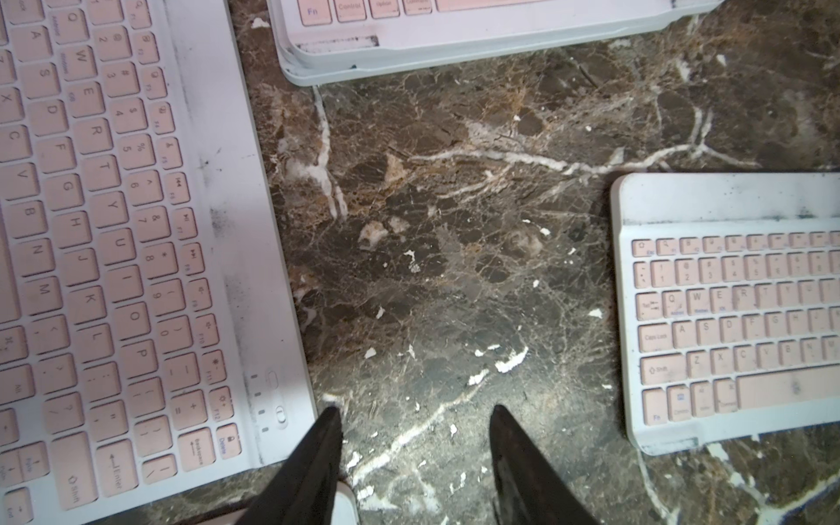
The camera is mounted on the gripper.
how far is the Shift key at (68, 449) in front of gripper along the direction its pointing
1.8 centimeters
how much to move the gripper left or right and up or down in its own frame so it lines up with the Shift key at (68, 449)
left: 15.4 centimeters; down: 4.4 centimeters
